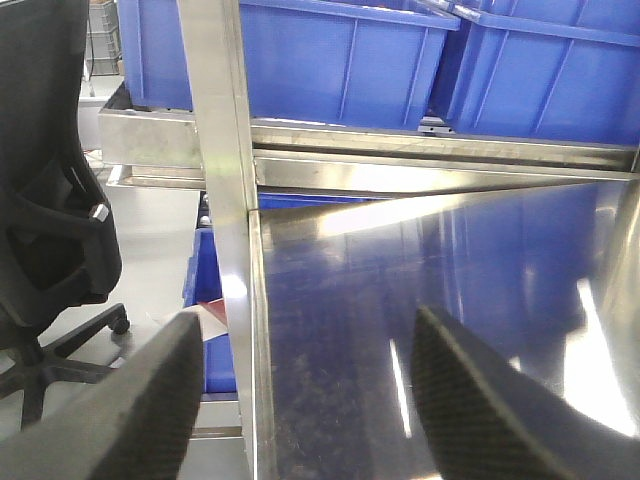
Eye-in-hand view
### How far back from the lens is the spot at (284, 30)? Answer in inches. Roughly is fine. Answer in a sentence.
Along the camera's viewing axis, the spot at (284, 30) is 27 in out.

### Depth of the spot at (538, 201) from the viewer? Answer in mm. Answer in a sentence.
The range from the camera to the spot at (538, 201) is 667 mm.

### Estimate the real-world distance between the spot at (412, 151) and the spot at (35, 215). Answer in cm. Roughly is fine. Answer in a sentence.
The Euclidean distance from the spot at (412, 151) to the spot at (35, 215) measures 72 cm.

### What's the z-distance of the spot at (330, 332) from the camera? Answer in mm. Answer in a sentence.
The spot at (330, 332) has a depth from the camera of 450 mm.

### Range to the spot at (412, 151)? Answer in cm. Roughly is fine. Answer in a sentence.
The distance from the camera to the spot at (412, 151) is 70 cm.

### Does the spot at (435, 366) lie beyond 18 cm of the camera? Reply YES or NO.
NO.

